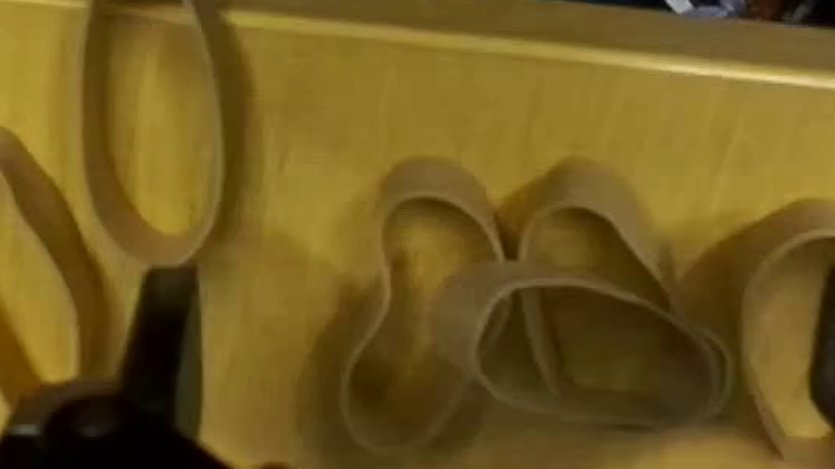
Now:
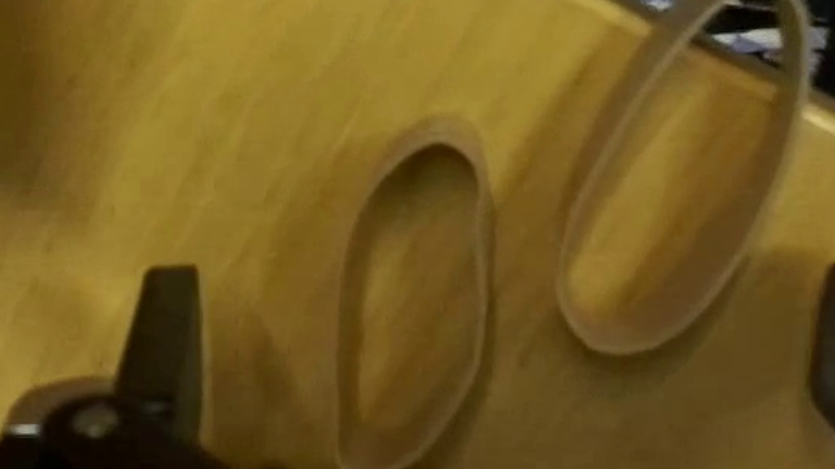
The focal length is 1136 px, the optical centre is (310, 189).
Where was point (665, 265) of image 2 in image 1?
[204, 180]
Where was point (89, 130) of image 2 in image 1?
out of view
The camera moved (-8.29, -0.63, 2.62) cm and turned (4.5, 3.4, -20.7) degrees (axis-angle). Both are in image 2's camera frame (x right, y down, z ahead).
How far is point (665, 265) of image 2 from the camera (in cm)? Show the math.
In image 1: (204, 180)
Lens distortion: small
Corrected for the turn = (204, 180) rotated by (-4.5, -3.4, 20.7) degrees = (131, 218)
Shift in x = 131 - 665 = -534 px
Pixels from centre = 131 - 310 = -179 px
Depth = (focal length · move right - pixels from centre · move ahead) / shift = (1136 · (-8.29) - (-179) · 2.62) / (-534) = (-9417.44 - (-468.98)) / (-534) = -8948.46 / (-534) = 16.8 cm
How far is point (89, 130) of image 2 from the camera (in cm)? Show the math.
In image 1: out of view, so can't triangulate
Depth ≈ 17.5 cm
